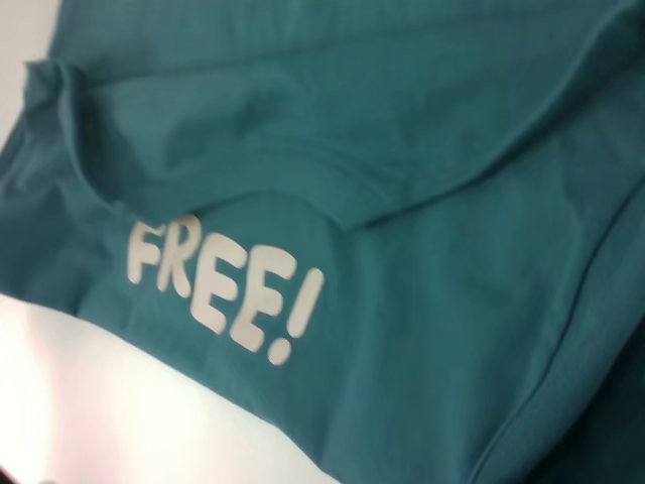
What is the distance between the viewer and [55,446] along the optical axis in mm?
459

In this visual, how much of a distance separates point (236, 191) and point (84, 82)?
202 millimetres

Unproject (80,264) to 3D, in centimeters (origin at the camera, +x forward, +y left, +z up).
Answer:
(44.2, 17.9, -1.5)

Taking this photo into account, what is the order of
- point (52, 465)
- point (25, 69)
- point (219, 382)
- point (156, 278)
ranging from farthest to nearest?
point (25, 69)
point (52, 465)
point (156, 278)
point (219, 382)

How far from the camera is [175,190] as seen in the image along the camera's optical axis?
1.259 ft

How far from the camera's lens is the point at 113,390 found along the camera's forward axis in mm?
412

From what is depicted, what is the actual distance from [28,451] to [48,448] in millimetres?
38

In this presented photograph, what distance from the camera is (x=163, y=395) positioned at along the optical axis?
376mm

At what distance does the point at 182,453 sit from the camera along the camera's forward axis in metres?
0.359

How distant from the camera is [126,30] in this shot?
441 millimetres

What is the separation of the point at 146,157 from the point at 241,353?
0.154 meters

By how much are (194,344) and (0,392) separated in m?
0.276

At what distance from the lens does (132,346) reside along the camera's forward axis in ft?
1.321

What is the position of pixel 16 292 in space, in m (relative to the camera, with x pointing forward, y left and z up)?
(0.451, 0.228, -0.036)

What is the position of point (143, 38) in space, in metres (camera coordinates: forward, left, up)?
(0.425, 0.128, 0.142)

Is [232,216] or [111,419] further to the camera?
[111,419]

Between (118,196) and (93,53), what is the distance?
0.128 meters

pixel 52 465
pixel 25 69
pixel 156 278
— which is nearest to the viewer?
pixel 156 278

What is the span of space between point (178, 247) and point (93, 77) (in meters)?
0.176

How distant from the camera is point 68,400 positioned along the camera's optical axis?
45.2 cm

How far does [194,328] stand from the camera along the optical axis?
14.24 inches

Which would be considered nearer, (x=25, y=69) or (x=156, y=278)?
(x=156, y=278)
